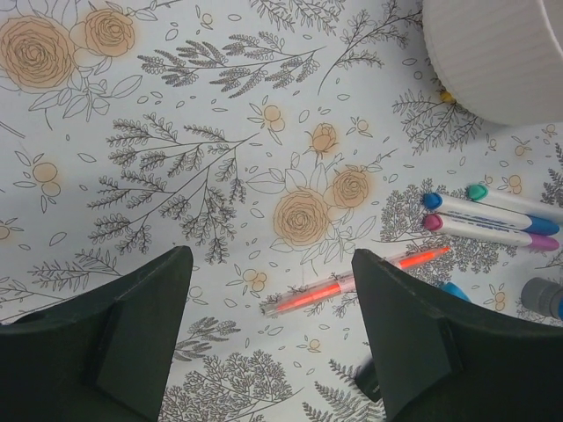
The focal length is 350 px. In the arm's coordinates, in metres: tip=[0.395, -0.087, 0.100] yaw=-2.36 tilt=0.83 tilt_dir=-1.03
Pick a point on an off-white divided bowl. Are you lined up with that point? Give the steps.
Off-white divided bowl: at (495, 53)
Where the gripper would land if lowered straight down: (242, 231)
Offset right in the image ~ 0.123 m
Offset up in the image ~ 0.099 m
Image right, in the arm's axes = (cos(yaw), sin(yaw)) = (cos(-2.36), sin(-2.36)) = (-0.710, -0.704)
Image up, in the arm's axes = (-sin(yaw), cos(yaw)) = (0.704, -0.710)
Move = offset right * image right + offset up * image up = 0.123 * (-0.710, -0.704) + 0.099 * (0.704, -0.710) = (-0.018, -0.157) m
New position = tip + move = (0.395, -0.087) + (-0.018, -0.157) = (0.377, -0.244) m
Distance to move = sqrt((-0.018)**2 + (-0.157)**2) = 0.158 m
Lined up (within 0.02 m)? 0.158 >= 0.02, so no
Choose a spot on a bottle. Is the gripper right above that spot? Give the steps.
Bottle: at (542, 294)
Where the gripper would land if lowered straight down: (242, 231)
Offset right in the image ~ 0.239 m
Offset up in the image ~ -0.056 m
Image right, in the arm's axes = (cos(yaw), sin(yaw)) = (cos(-2.36), sin(-2.36)) = (-0.710, -0.704)
Image up, in the arm's axes = (-sin(yaw), cos(yaw)) = (0.704, -0.710)
Move = offset right * image right + offset up * image up = 0.239 * (-0.710, -0.704) + (-0.056) * (0.704, -0.710) = (-0.209, -0.128) m
New position = tip + move = (0.395, -0.087) + (-0.209, -0.128) = (0.186, -0.215) m
Distance to move = sqrt((-0.209)**2 + (-0.128)**2) = 0.245 m
Lined up (within 0.02 m)? 0.245 >= 0.02, so no
